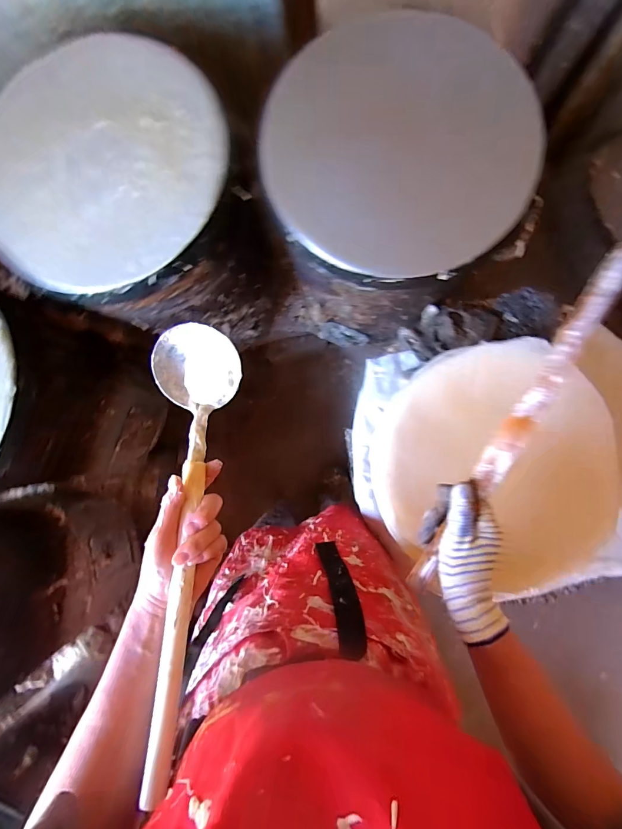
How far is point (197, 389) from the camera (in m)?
0.322
